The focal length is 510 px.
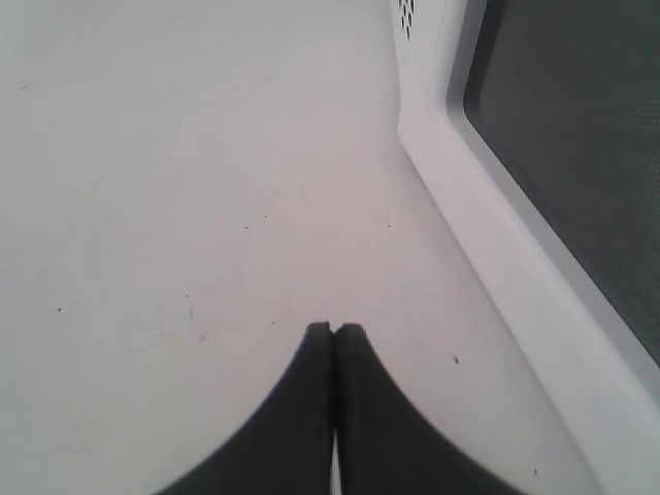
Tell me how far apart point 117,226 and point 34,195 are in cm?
6.5

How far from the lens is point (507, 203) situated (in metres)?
0.246

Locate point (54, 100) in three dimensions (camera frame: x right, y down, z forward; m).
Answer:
(-0.222, -0.101, 0.415)

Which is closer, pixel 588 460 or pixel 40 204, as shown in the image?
pixel 588 460

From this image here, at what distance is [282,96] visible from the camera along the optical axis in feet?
1.434

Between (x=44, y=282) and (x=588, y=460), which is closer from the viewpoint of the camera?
(x=588, y=460)

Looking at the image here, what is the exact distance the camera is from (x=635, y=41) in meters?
0.171

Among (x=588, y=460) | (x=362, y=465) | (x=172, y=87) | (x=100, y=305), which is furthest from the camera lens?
(x=172, y=87)

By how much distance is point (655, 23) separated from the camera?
0.539ft

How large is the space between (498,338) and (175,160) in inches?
9.73

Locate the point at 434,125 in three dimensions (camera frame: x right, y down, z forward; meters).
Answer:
(0.065, -0.060, 0.309)

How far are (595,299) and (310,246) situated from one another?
0.525 ft

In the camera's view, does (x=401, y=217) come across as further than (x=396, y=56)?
No

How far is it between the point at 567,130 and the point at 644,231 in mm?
52

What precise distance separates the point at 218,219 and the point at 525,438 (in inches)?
8.33

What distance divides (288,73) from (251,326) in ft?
0.897

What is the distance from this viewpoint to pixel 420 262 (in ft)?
1.011

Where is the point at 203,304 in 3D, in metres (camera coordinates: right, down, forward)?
(-0.068, 0.044, 0.278)

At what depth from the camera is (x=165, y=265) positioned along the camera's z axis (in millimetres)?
297

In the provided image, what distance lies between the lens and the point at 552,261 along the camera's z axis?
0.222m

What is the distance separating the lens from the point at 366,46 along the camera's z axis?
510 millimetres

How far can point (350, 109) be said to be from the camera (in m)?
0.427

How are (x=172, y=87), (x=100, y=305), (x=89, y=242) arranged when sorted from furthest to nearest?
(x=172, y=87) → (x=89, y=242) → (x=100, y=305)
